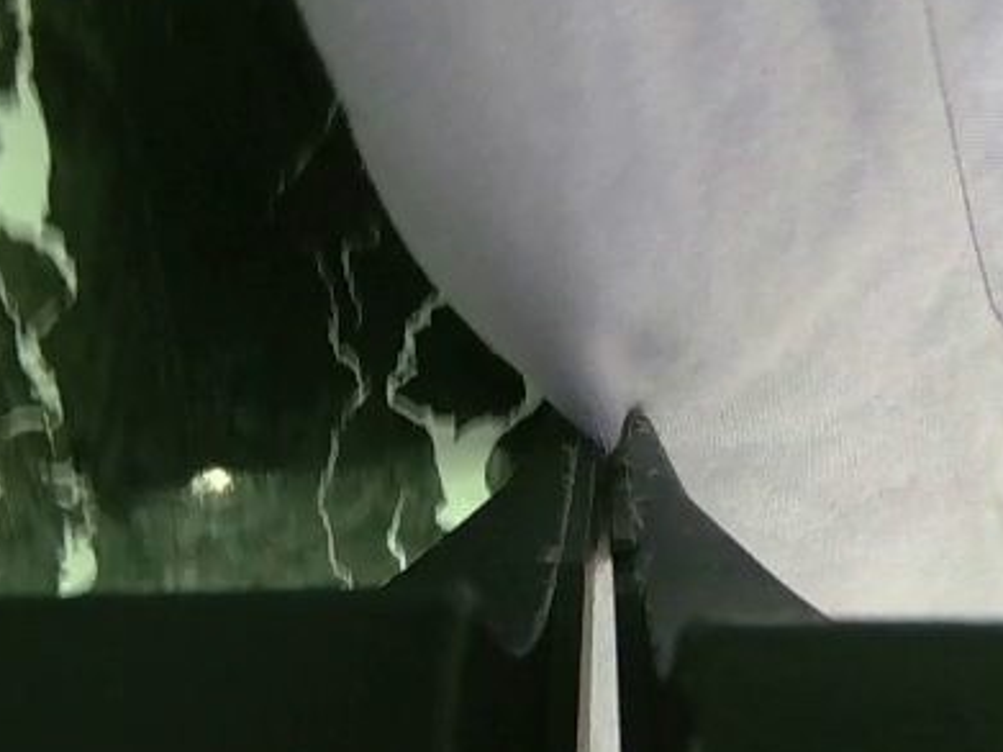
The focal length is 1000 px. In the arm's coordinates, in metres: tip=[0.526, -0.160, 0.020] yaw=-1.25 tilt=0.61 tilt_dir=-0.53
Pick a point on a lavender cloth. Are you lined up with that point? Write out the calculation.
Lavender cloth: pixel (886, 80)
Spot straight below the gripper: (596, 420)
Gap right in the picture ≈ 0.047 m
Gap up in the picture ≈ 0.047 m
Picture right, in the arm's axes = (cos(yaw), sin(yaw)) = (cos(-1.25), sin(-1.25)) = (0.315, -0.949)
Picture up, in the arm's axes = (-sin(yaw), cos(yaw)) = (0.949, 0.315)
Move = gap right × picture right + gap up × picture up = 0.047 × (0.315, -0.949) + 0.047 × (0.949, 0.315) = (0.059, -0.030) m
Goal = tip + move = (0.526, -0.160) + (0.059, -0.030) = (0.585, -0.190) m
Length of the move = √(0.059² + (-0.030)²) = 0.066 m
Lined up (within 0.02 m)? 0.066 ≥ 0.02, so no
